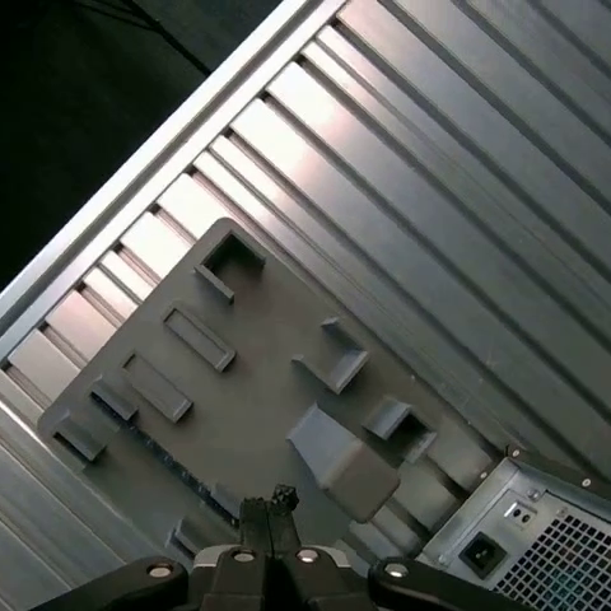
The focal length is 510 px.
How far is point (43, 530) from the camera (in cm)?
36.2
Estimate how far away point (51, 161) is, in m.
1.187
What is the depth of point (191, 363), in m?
0.362
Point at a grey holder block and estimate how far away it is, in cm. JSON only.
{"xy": [351, 474], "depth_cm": 22.5}
